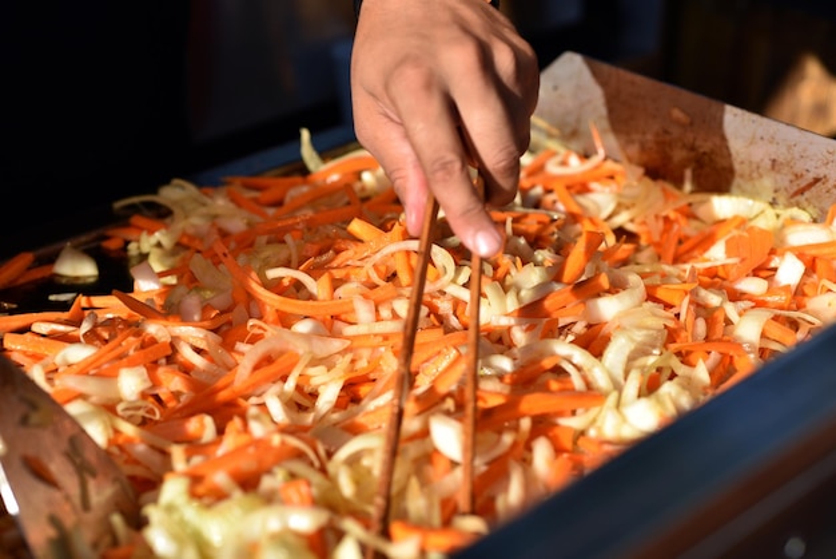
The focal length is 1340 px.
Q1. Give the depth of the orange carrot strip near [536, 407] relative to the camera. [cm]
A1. 58.5 cm

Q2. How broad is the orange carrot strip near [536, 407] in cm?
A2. 1.0 cm

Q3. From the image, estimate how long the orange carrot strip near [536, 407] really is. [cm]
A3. 5.6 cm

